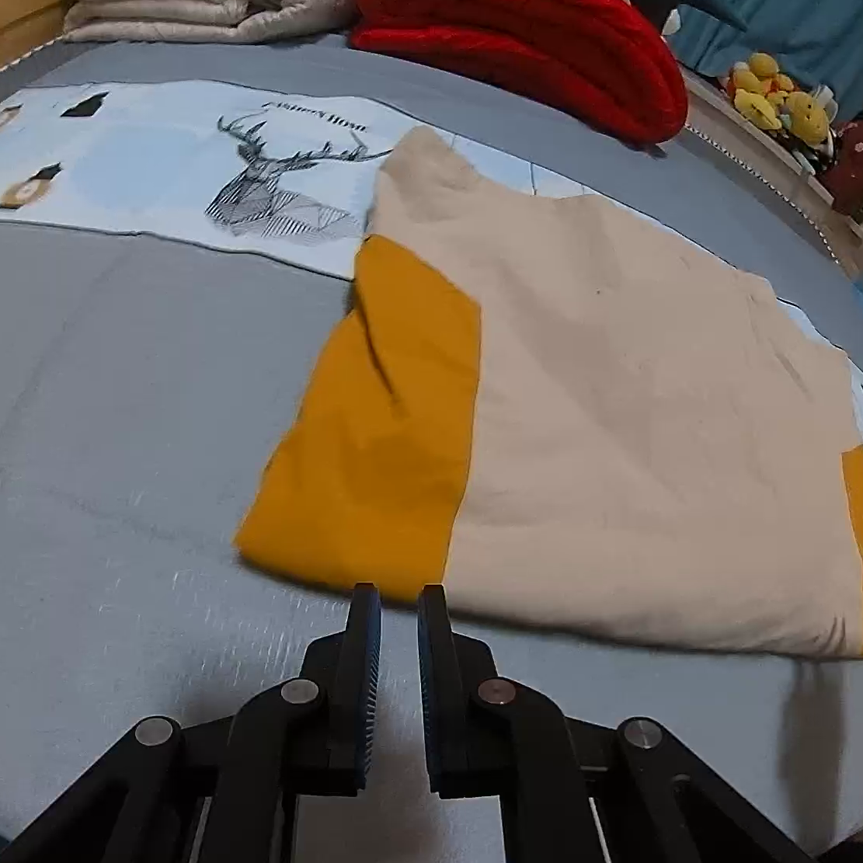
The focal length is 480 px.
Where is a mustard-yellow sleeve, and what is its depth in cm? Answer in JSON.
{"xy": [380, 443], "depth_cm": 23.0}
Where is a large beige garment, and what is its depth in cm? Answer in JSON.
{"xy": [637, 429], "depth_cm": 28.5}
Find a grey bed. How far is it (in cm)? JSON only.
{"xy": [15, 451], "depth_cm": 19.9}
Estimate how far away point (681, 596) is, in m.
0.23
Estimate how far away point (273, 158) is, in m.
0.35
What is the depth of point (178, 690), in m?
0.18
